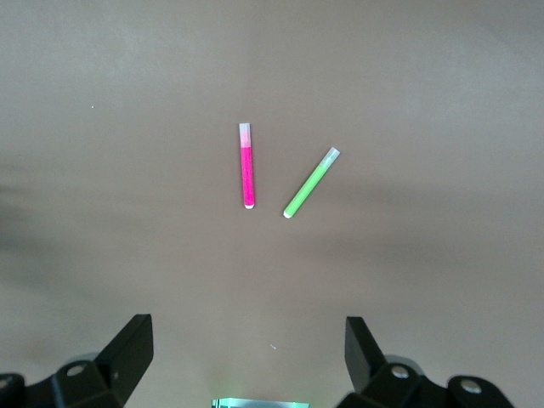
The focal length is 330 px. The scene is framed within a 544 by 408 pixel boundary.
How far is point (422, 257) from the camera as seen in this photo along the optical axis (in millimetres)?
569

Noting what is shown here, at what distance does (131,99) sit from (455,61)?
481 mm

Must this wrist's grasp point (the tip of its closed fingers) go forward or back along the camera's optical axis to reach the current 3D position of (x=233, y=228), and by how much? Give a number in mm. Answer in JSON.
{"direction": "forward", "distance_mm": 383}

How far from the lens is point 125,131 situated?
498 millimetres

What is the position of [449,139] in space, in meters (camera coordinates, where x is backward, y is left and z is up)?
(-0.512, -0.274, 0.103)

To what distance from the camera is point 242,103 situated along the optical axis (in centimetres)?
49.0

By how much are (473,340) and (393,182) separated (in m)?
0.364

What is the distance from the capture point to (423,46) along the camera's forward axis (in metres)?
0.472

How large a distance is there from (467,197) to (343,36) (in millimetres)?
326

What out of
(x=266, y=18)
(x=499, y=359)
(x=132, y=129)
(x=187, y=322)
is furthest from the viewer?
(x=499, y=359)

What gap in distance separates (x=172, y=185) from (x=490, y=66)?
0.514 m

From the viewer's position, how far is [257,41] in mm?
466

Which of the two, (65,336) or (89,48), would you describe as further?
(65,336)

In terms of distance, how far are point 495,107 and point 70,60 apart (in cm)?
63.4

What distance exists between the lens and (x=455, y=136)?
20.09 inches

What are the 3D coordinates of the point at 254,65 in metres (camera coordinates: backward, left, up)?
(-0.475, 0.028, 0.203)

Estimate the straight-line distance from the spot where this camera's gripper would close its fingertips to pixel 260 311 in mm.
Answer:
450

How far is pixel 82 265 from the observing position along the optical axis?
56.0cm

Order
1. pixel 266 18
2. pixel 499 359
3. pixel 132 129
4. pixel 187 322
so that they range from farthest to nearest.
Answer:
pixel 499 359, pixel 187 322, pixel 132 129, pixel 266 18

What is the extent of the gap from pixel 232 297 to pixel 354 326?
0.476m

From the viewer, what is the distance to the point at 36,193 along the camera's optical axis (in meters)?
0.522

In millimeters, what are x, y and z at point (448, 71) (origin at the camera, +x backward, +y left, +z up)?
(-483, -258, 198)

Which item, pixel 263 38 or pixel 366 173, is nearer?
pixel 263 38

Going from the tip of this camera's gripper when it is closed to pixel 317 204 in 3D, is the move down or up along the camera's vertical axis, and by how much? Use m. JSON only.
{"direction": "up", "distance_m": 0.061}

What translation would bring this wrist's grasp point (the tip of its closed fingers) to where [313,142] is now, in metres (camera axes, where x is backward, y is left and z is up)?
(-0.345, -0.071, 0.157)

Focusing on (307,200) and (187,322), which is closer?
(307,200)

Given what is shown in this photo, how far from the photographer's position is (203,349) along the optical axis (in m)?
0.616
